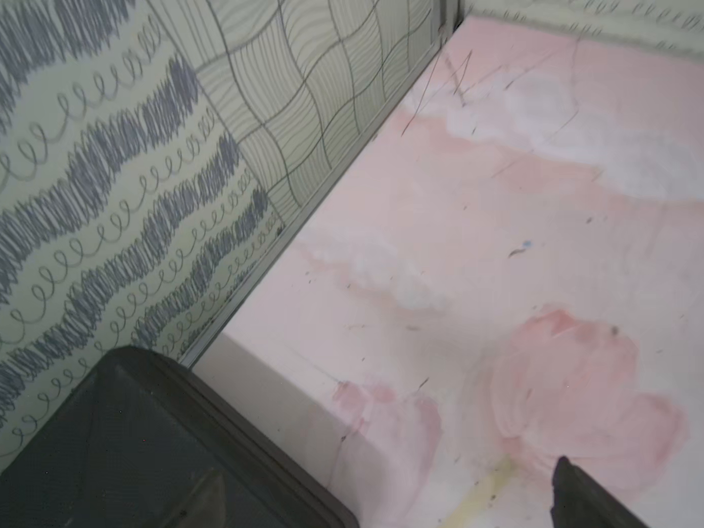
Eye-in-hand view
> What lateral offset do the fingertips have to make up to be aligned with the black tray at [148, 474]?
A: left 4.8 inches
B: right 4.8 inches
A
> Along the approach direction, how far is the black tray at [148, 474] past the fingertips?
A: 4.2 inches
B: 2.1 inches
B
